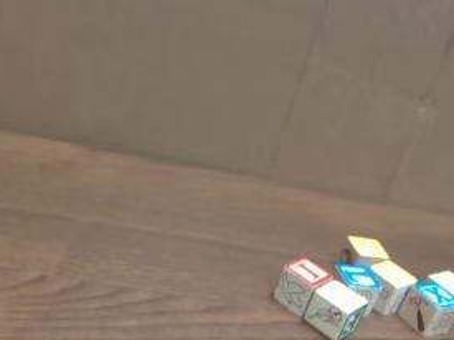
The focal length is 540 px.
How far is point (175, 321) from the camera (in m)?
0.373
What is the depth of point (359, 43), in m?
0.559
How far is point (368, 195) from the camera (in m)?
0.650
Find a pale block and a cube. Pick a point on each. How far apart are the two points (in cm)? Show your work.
Pale block: at (397, 279), depth ≈ 42.9 cm
Cube: at (430, 307), depth ≈ 41.5 cm
Gap across the image ≈ 2.9 cm
Depth gap = 42.9 - 41.5 = 1.4 cm
Straight-line distance = √(gap across the image² + depth gap²) = √(2.9² + 1.4²) = 3.2 cm
